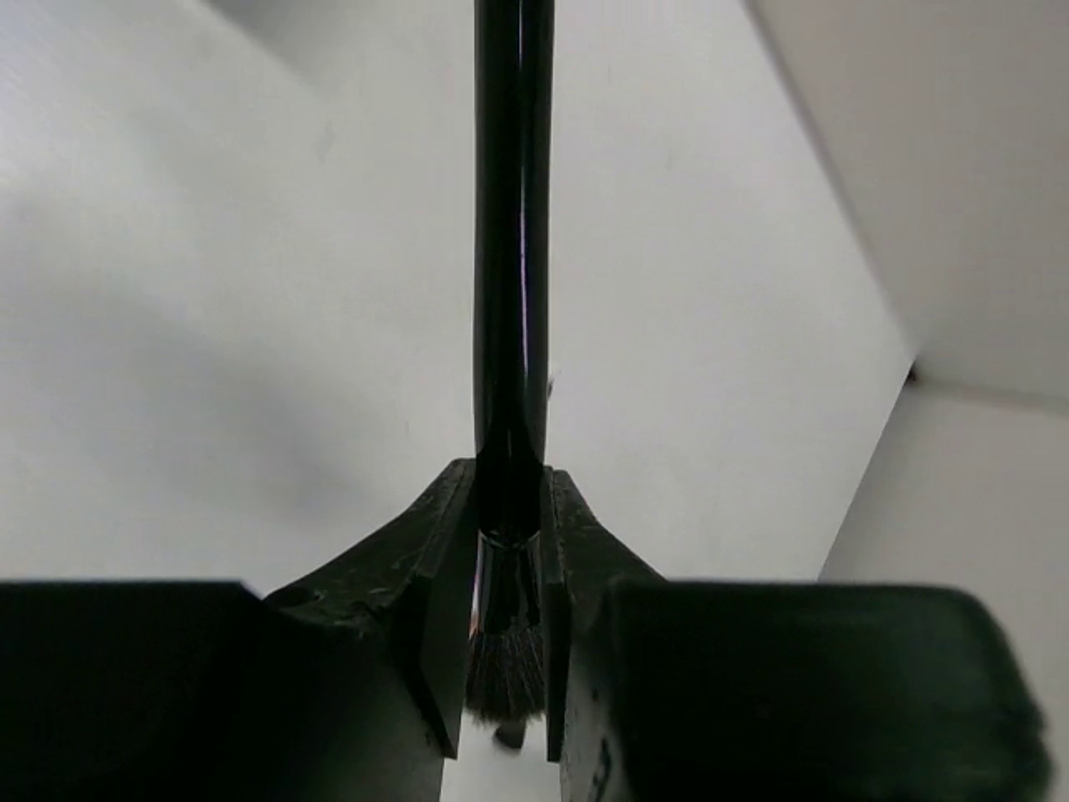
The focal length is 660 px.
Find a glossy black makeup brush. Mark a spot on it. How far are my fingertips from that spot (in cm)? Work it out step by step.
Where the fingertips would meet: at (507, 480), depth ≈ 14.9 cm
Glossy black makeup brush: at (513, 29), depth ≈ 9.9 cm
Ahead = object depth − fingertip depth = 9.9 − 14.9 = -5.0 cm
Right of the fingertips ≈ 0.3 cm
Down from the fingertips ≈ -7.4 cm
Total distance = √(ahead² + right² + down²) = √((-5.0)² + 0.3² + (-7.4)²) = 8.9 cm
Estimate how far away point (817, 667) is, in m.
0.032
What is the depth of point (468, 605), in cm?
11.5
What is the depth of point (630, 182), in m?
0.477
